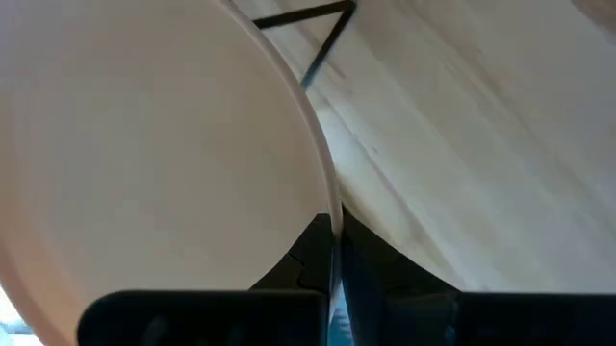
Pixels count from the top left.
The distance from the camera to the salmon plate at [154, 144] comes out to 14.0cm.
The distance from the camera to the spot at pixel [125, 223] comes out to 15.5cm.
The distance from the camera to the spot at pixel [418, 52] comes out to 28.7cm.
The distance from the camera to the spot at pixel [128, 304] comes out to 3.5cm.
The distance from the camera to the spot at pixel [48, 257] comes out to 16.3cm.
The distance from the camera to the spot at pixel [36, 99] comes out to 14.3cm.
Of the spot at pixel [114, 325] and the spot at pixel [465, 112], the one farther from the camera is the spot at pixel [465, 112].
